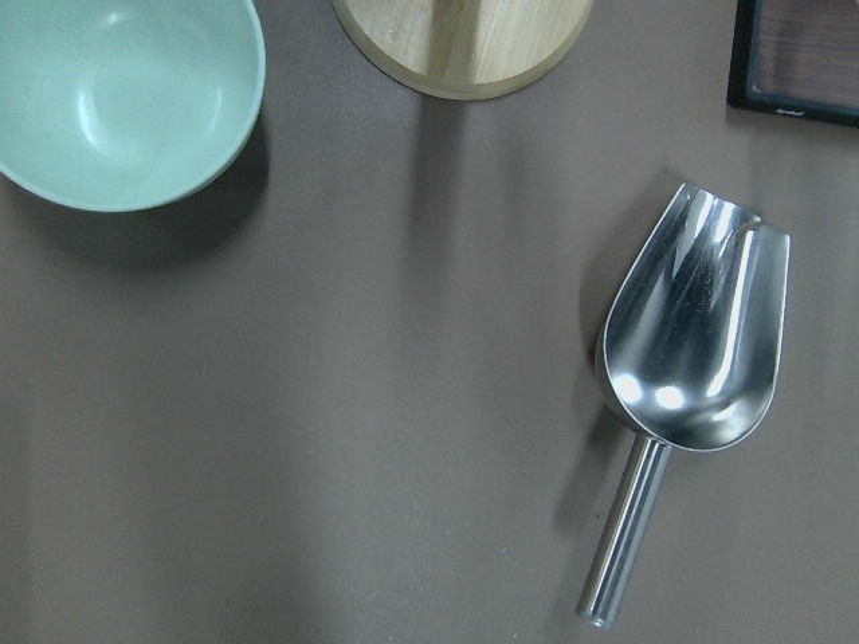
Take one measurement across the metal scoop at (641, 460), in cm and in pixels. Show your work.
True size ≈ 22.9 cm
Edges: (579, 600), (753, 215)
Size in the image = √((753 − 579)² + (600 − 215)²) = 422 px
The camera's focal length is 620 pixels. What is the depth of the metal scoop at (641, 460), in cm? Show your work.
Depth = focal length × true size ÷ size in the image = 620 × 22.9 ÷ 422 = 33.6 cm
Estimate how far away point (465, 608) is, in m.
0.35
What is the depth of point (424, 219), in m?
0.34
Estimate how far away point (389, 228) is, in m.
0.34
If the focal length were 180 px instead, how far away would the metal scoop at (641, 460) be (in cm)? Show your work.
Depth = focal length × true size ÷ size in the image = 180 × 22.9 ÷ 422 = 9.8 cm
